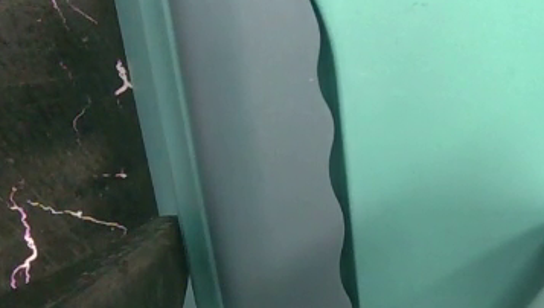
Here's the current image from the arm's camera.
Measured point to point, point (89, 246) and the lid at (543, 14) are 0.203 meters apart.
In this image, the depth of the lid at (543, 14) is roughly 0.120 meters.
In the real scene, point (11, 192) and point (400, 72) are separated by 0.185 meters, point to point.
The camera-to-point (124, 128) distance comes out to 0.261 meters.
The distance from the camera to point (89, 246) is 0.270 meters.
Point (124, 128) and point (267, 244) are 0.155 meters apart.
